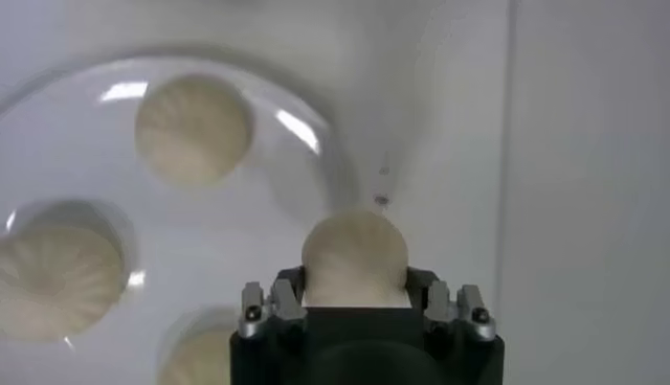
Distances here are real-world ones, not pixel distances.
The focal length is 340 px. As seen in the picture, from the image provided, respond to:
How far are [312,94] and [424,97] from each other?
0.359 ft

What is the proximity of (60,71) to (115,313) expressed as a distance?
0.214 metres

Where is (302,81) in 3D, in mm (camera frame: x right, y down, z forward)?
(-35, -107, 326)

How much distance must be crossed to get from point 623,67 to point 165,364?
0.495 meters

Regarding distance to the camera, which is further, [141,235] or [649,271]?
[649,271]

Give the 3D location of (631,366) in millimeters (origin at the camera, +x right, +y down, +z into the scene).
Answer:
(316, 187, 368)

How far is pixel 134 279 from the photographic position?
303 millimetres

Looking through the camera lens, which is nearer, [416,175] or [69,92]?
[69,92]

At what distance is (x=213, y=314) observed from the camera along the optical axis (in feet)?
1.056

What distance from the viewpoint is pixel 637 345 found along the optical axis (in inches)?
14.47

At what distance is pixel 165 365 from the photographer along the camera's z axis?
309 mm

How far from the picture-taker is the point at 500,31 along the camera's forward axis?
31.8 centimetres

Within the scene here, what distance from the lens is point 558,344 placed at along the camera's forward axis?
0.349m

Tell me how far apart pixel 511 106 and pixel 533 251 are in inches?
5.76

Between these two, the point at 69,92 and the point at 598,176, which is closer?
the point at 69,92

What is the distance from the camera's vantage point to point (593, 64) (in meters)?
0.309

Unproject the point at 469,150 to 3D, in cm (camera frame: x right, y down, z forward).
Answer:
(13.1, -4.4, 34.2)

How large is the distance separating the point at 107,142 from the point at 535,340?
17.37 inches

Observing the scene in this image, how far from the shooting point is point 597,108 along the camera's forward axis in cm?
31.9

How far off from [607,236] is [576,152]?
0.096 meters

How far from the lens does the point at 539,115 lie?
328 mm
